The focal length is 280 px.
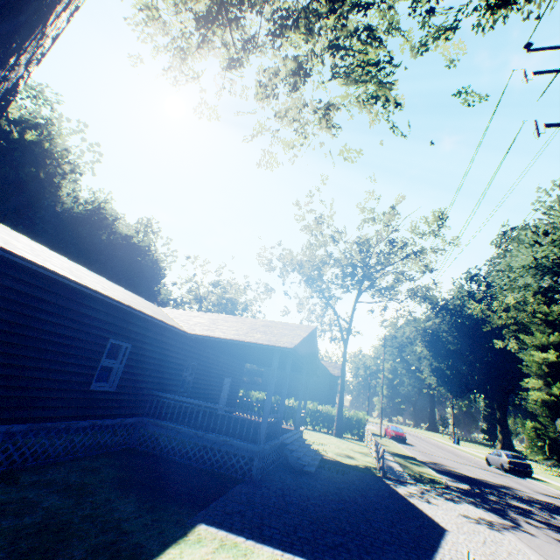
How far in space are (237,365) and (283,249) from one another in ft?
54.8

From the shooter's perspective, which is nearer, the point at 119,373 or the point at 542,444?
the point at 119,373

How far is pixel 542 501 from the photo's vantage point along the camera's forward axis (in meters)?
15.2

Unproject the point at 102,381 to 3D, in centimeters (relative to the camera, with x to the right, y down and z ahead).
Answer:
(-753, 433, 1191)

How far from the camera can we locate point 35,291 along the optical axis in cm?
698

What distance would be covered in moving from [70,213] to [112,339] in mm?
36861

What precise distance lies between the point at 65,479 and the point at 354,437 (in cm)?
2670

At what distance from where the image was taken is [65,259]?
11953 mm

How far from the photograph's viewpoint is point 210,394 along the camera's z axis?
1625 centimetres

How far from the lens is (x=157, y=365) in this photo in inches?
456

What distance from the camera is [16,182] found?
30.2 meters

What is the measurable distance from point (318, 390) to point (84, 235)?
38.7 m

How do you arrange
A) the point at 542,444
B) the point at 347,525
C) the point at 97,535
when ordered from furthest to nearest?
the point at 542,444 > the point at 347,525 > the point at 97,535

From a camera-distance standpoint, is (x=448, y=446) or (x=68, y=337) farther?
(x=448, y=446)

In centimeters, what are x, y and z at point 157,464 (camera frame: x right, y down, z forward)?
(-408, 616, 937)

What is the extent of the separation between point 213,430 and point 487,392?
205 feet

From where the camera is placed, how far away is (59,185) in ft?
121

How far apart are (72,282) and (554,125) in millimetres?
11110

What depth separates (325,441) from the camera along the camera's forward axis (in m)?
22.1

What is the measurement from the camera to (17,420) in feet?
22.4

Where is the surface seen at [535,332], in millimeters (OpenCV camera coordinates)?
(30878, 6281, 33781)

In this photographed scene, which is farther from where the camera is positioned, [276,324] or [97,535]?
[276,324]

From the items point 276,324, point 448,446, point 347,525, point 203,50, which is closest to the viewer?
point 347,525
